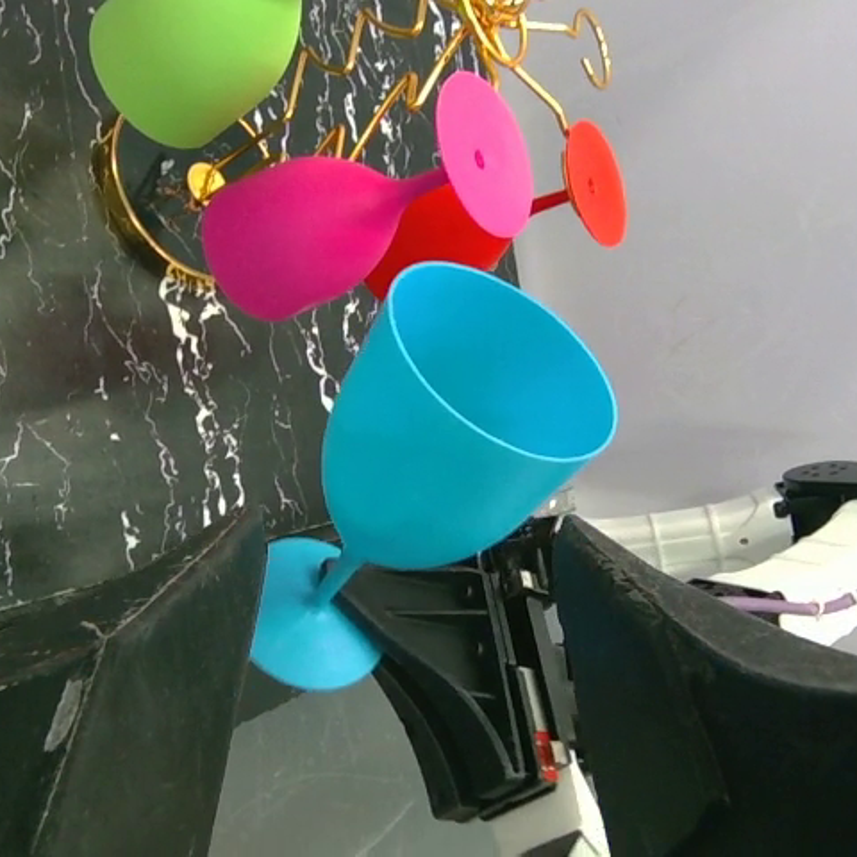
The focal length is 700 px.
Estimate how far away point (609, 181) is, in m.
0.429
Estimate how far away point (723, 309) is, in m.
0.806
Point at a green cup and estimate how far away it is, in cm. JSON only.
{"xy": [183, 66], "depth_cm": 32.9}
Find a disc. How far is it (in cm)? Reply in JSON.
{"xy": [484, 150], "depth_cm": 32.5}
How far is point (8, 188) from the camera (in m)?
0.449
